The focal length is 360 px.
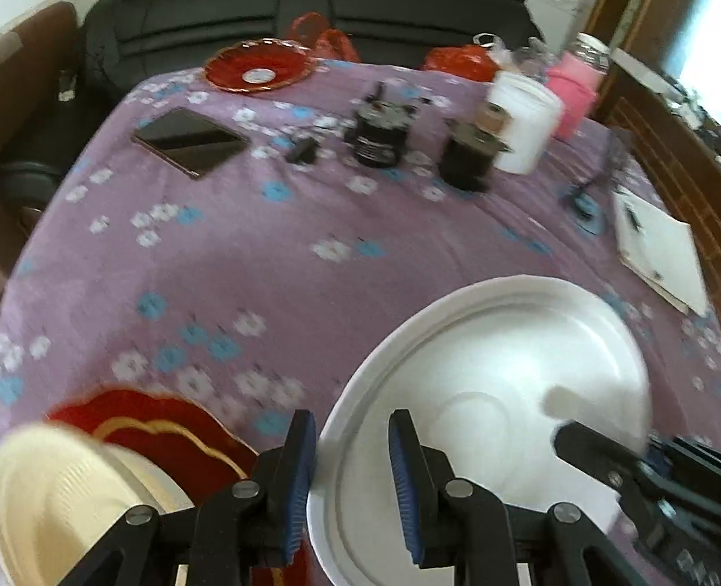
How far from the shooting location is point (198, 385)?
0.219 m

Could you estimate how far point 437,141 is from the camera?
396mm

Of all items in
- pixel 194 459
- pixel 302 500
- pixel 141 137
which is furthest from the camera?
pixel 141 137

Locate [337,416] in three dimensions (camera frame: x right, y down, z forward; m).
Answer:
(-0.007, 0.037, 0.102)

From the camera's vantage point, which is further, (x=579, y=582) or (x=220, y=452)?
(x=220, y=452)

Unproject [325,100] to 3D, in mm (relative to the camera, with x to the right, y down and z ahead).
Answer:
(-44, -251, 415)

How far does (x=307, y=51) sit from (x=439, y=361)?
0.515m

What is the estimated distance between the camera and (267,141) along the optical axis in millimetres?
363

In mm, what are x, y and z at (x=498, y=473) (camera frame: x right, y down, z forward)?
(66, 84, 145)

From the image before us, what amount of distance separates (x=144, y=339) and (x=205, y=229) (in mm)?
111

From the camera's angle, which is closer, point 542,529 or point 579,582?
point 579,582

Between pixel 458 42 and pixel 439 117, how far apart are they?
1.027m

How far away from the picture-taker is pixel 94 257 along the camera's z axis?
0.255 m

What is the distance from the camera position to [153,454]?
6.64 inches

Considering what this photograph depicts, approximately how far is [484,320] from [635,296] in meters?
0.333

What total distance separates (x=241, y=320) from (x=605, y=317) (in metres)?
0.225

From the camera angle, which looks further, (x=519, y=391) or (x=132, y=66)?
(x=132, y=66)

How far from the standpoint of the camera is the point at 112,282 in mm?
246

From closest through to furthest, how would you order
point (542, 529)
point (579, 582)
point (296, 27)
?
point (579, 582)
point (542, 529)
point (296, 27)

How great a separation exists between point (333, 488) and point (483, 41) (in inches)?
59.18

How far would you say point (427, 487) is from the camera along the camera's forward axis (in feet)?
0.245

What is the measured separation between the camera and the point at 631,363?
4.57 inches

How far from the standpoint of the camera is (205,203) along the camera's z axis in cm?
30.7
